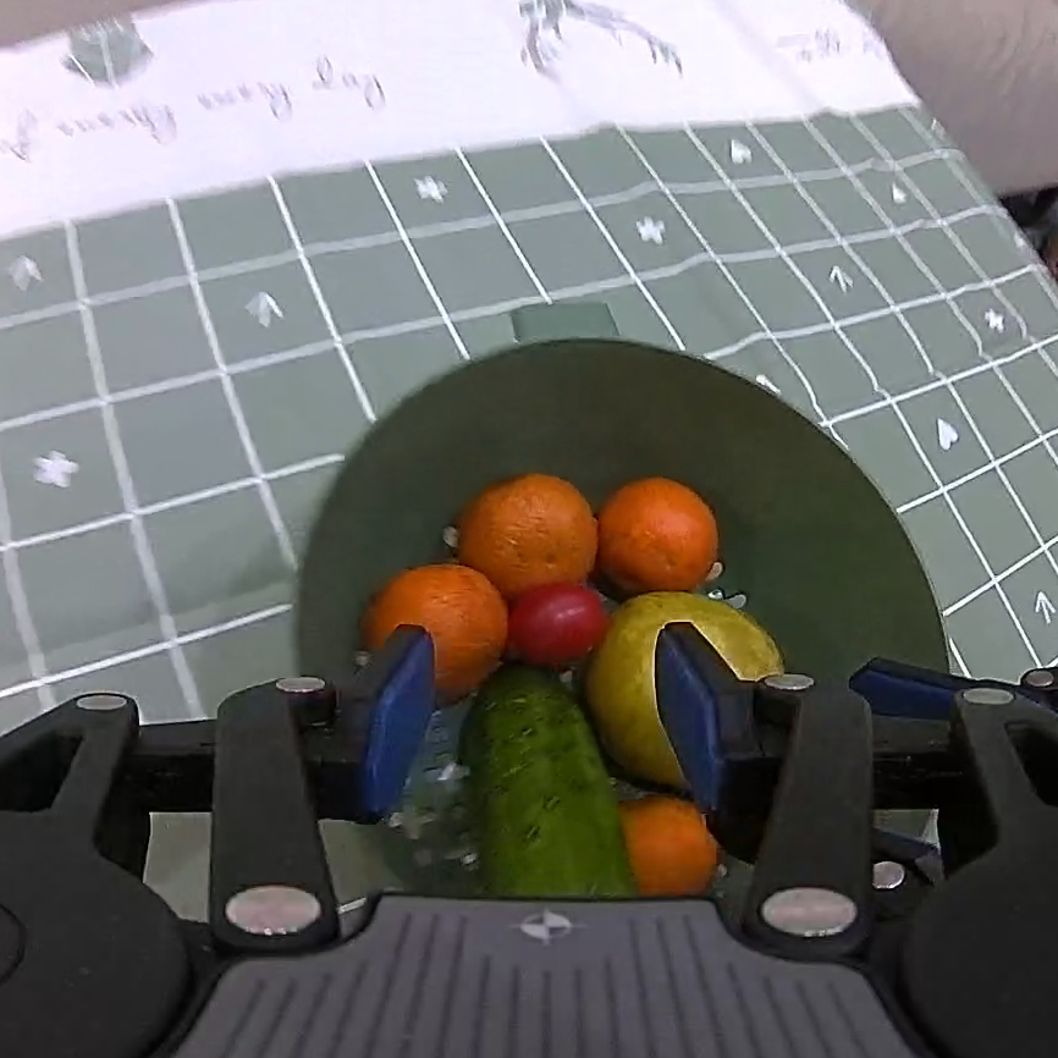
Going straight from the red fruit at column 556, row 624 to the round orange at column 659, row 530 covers 0.049m.
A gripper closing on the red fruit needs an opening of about 0.030m.
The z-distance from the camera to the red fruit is 0.278m.
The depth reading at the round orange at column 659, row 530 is 0.301m.
